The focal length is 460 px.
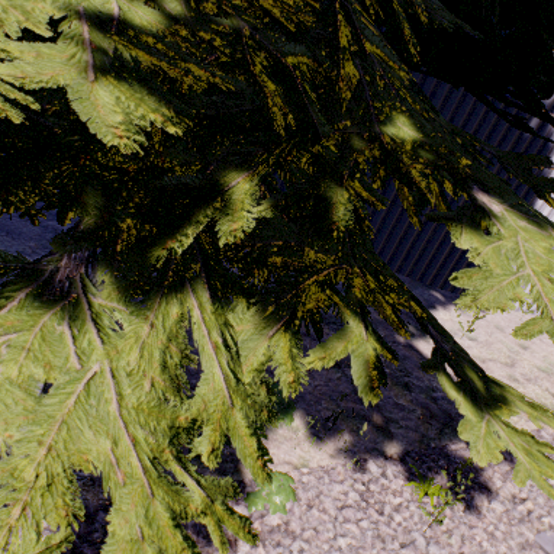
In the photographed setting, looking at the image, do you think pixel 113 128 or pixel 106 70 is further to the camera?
pixel 106 70

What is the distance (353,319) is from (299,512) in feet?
4.19

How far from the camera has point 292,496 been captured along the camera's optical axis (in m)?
3.08

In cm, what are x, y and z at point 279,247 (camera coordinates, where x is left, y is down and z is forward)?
(-3, -19, 291)

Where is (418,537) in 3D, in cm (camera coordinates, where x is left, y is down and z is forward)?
(-96, 172, 317)

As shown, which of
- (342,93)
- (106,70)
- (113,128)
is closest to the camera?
(113,128)

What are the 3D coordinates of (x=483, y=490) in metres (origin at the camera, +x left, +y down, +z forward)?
(-1.68, 1.71, 3.75)

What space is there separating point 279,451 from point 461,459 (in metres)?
1.67

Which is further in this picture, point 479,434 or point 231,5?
point 479,434

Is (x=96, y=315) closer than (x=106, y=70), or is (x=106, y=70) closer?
(x=106, y=70)

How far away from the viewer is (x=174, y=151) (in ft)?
8.73

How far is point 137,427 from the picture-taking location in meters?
1.96

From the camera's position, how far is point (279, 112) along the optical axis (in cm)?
218

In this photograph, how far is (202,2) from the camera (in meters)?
2.42

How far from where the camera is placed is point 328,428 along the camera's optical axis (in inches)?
152

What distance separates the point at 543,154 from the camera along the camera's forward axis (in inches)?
224

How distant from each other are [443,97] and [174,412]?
502 centimetres

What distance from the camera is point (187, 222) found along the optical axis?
83.9 inches

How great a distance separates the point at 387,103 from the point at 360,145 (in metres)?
0.65

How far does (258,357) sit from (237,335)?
0.17 meters

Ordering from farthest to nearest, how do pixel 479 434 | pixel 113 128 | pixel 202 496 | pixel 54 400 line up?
1. pixel 479 434
2. pixel 202 496
3. pixel 54 400
4. pixel 113 128

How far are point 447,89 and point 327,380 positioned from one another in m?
3.80

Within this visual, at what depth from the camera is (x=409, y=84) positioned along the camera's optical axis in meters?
3.60
